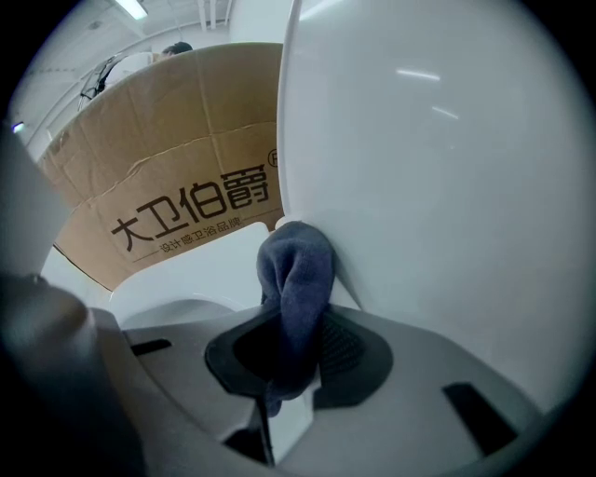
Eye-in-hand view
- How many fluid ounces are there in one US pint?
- There are 16 US fluid ounces in one US pint.
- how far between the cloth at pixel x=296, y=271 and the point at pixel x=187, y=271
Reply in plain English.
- As the crow flies, the cloth at pixel x=296, y=271 to the point at pixel x=187, y=271 is 15.3 cm.
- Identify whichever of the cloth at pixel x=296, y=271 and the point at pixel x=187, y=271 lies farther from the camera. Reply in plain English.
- Ranking the cloth at pixel x=296, y=271 and the point at pixel x=187, y=271 by depth, the farther comes out as the point at pixel x=187, y=271.
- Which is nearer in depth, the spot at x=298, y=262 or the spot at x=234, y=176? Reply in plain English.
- Looking at the spot at x=298, y=262 and the spot at x=234, y=176, the camera sits closer to the spot at x=298, y=262.
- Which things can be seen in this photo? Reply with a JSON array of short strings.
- ["cardboard box", "dark blue cloth", "gripper", "glossy white surface", "ceiling light"]
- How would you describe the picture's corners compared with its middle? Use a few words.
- Dark, with a fisheye vignette
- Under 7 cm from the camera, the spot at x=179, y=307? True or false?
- False.
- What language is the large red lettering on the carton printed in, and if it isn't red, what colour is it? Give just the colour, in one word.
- Black
